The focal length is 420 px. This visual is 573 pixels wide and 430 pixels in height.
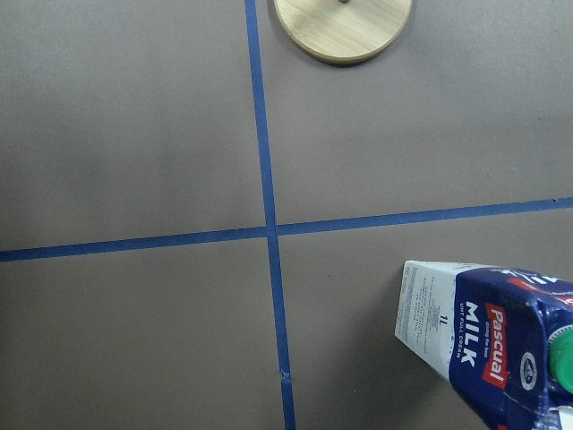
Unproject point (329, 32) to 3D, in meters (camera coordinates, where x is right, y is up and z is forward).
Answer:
(0.038, 0.166, 0.375)

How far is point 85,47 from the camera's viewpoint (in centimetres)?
38.1

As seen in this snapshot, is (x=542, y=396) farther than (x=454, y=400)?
No

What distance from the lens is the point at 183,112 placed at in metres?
0.381

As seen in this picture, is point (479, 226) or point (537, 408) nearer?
point (537, 408)

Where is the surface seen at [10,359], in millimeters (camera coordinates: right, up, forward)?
(-251, -129, 376)

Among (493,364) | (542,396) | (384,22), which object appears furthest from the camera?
(384,22)

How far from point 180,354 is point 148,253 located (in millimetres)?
96

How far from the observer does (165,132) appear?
381 millimetres

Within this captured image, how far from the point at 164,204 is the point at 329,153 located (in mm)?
158

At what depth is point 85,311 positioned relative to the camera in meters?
0.377

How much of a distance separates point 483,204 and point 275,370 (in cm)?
24.4

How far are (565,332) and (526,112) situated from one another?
0.838 feet

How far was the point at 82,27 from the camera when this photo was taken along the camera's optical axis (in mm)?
381

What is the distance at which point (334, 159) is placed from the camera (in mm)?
382

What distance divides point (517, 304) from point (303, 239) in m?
0.199

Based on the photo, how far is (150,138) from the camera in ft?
1.248

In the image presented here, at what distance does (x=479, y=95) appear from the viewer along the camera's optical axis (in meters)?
0.385

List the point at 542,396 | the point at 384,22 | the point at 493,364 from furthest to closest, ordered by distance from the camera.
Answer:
the point at 384,22
the point at 493,364
the point at 542,396

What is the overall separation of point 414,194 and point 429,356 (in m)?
0.146

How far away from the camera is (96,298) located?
1.239ft

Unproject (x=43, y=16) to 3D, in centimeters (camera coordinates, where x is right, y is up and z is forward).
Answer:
(-22.4, 18.5, 38.1)
